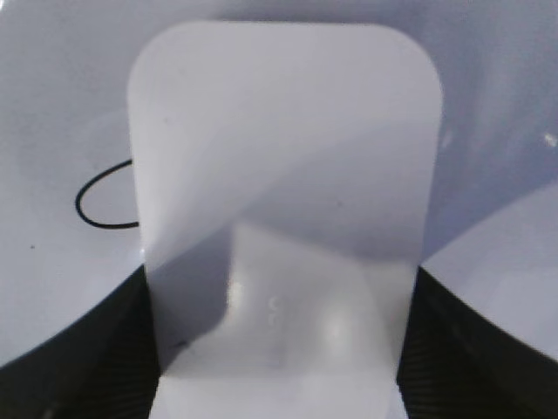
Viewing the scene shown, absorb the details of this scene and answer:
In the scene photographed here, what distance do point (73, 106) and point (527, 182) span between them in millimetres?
128

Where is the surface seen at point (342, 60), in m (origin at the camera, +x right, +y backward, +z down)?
(0.013, -0.088, -0.027)

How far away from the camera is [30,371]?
0.069 m

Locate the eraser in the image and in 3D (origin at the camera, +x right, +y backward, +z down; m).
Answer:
(284, 174), at (0.001, -0.094, -0.004)

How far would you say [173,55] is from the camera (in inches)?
3.42

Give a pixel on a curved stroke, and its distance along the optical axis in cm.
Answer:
[78,202], 12.4 cm

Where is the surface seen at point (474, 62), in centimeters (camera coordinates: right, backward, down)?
(5.0, -11.1, -3.4)

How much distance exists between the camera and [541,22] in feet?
0.346

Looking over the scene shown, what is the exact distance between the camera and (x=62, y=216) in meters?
0.127

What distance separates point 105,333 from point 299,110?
5.8cm

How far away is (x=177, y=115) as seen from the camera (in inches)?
3.54

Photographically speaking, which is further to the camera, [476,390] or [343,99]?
[343,99]

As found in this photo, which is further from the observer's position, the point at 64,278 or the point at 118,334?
the point at 64,278

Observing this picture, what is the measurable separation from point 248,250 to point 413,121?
0.047 meters

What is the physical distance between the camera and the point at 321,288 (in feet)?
0.340

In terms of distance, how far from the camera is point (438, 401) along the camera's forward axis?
8.3 cm

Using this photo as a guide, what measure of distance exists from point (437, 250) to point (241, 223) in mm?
72

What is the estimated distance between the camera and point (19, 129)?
0.115 metres
